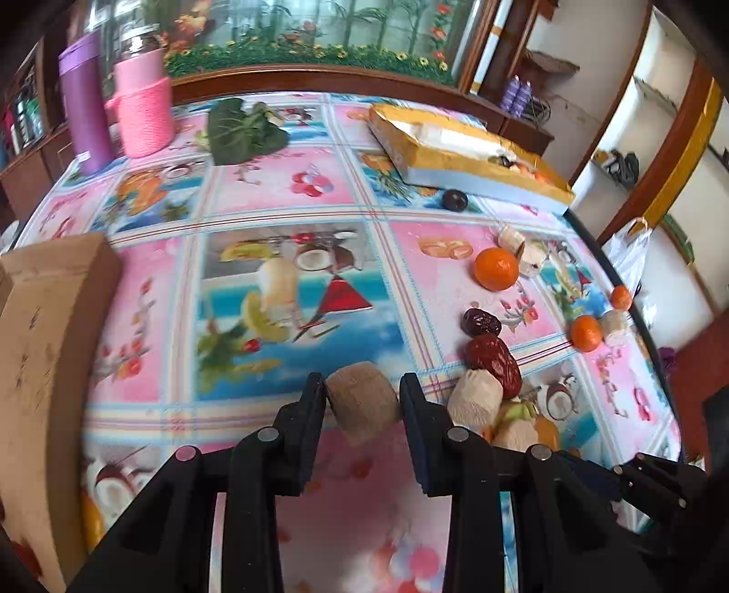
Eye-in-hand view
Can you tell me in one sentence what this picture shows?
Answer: A black two-fingered gripper holds a tan chunk above a table with a colourful patterned tablecloth, where small orange fruits, dried dates, leafy greens, bottles and boxes are spread around.
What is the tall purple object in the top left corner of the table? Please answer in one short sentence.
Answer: It looks like a purple bottle or flask.
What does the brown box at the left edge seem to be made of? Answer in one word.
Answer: Cardboard
Checking: how far is pixel <196, 181> from the tan cylindrical chunk at <363, 401>? Measure in meters.
Answer: That's roughly 0.258 meters.
